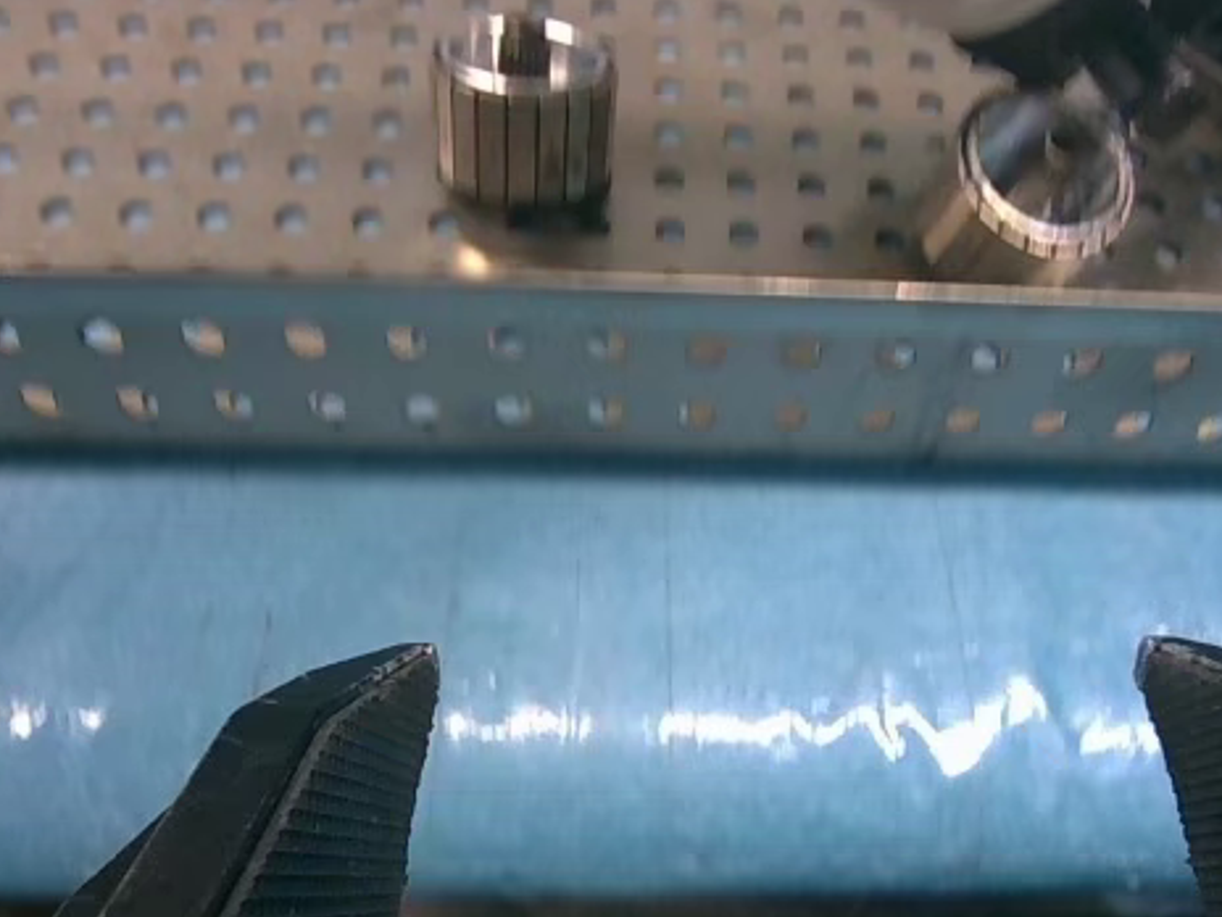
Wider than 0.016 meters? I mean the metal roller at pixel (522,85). Yes
